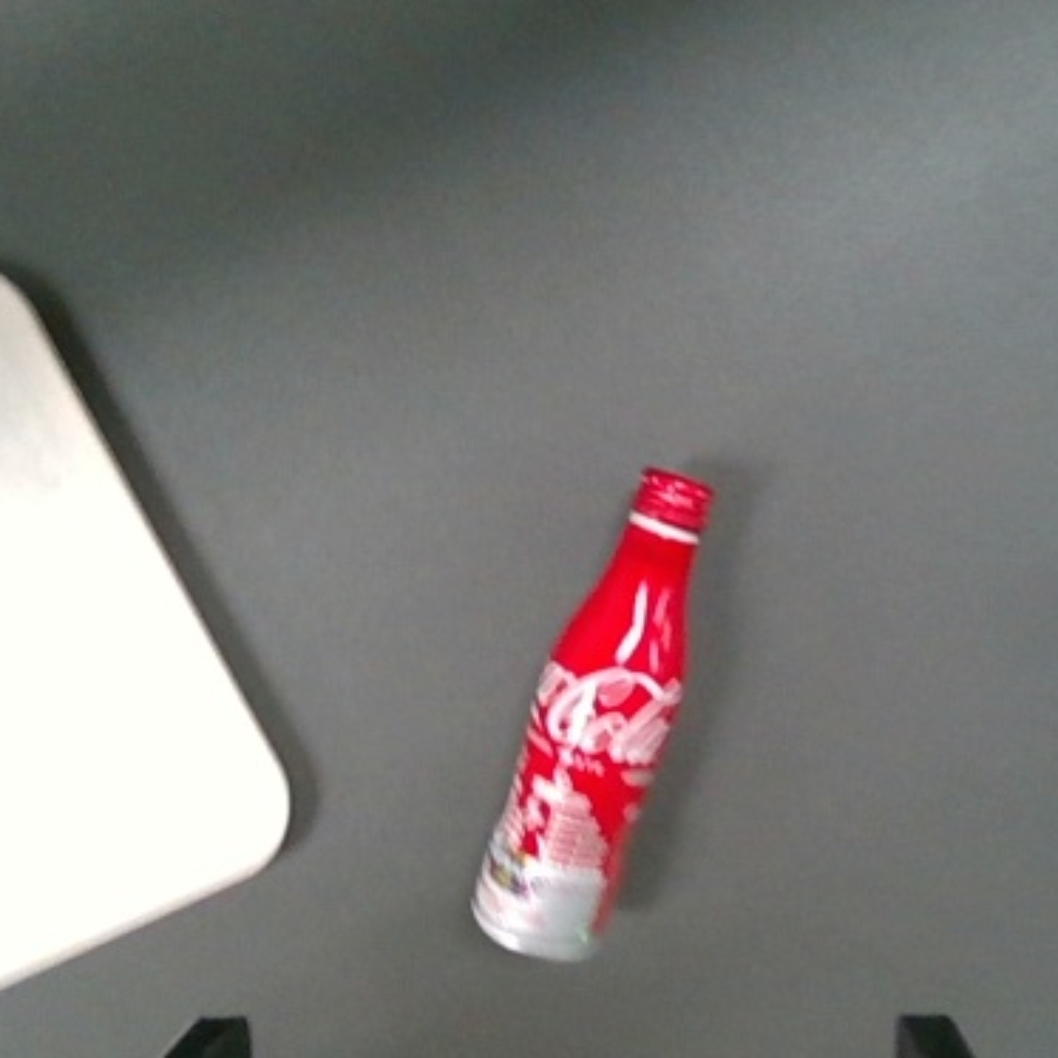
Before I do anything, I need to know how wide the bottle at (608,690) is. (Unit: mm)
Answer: 49 mm
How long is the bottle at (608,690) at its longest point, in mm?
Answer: 189 mm
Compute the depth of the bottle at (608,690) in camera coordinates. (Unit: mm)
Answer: 391 mm
